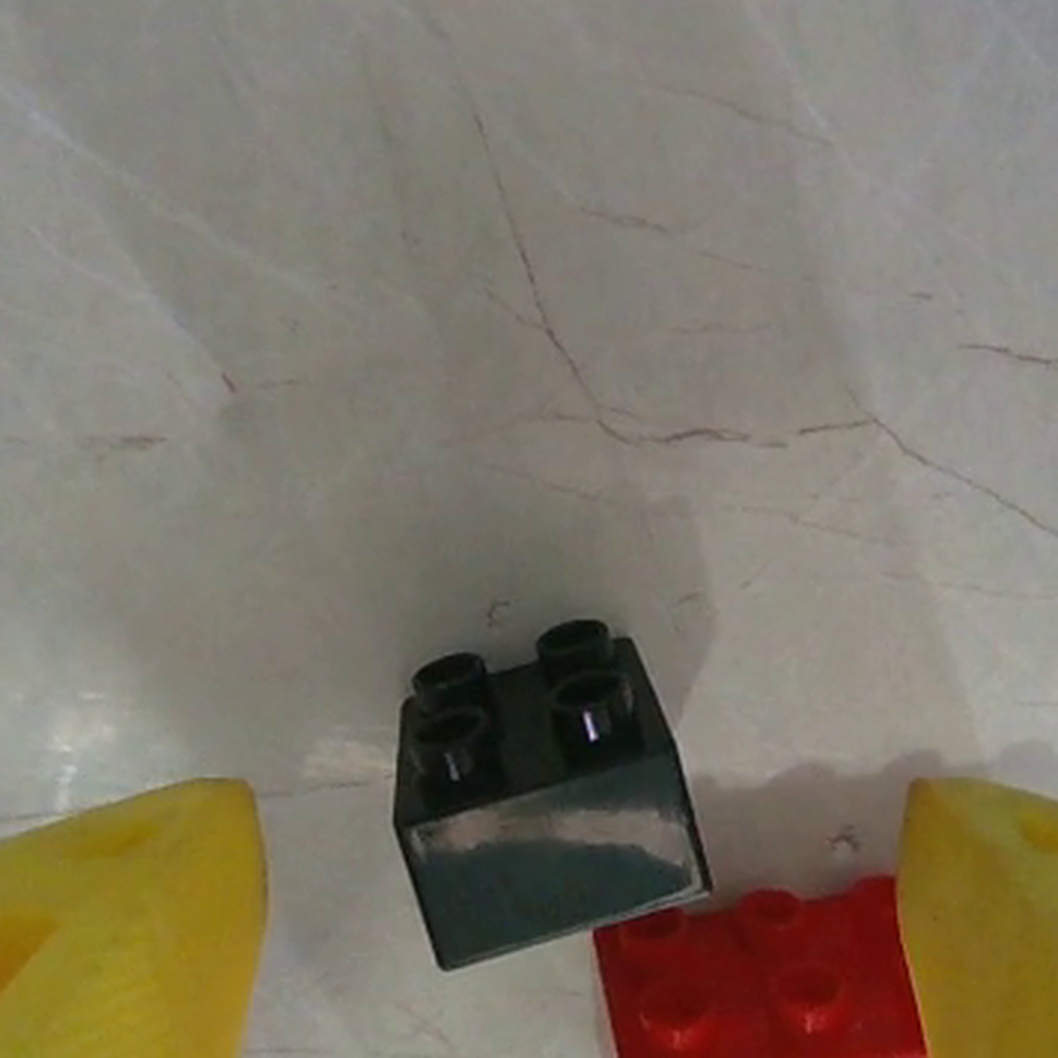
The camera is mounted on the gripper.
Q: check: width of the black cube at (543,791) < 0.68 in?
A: No
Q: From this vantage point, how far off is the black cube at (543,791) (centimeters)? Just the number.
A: 12.7
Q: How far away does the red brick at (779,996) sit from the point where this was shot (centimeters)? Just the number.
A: 14.1
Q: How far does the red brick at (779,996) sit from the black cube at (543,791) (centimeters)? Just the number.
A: 4.3
